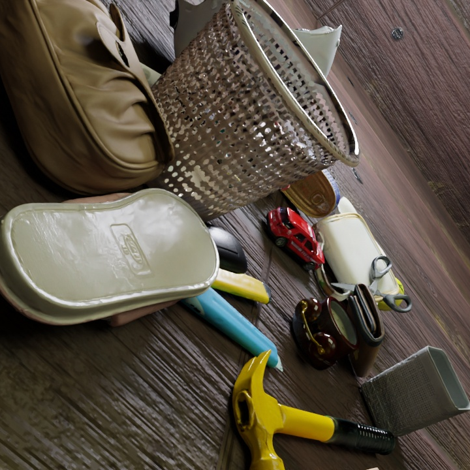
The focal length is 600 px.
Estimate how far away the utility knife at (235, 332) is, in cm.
61.4
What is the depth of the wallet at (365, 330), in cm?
82.0
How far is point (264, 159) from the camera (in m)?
0.897
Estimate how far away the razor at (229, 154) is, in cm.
82.4
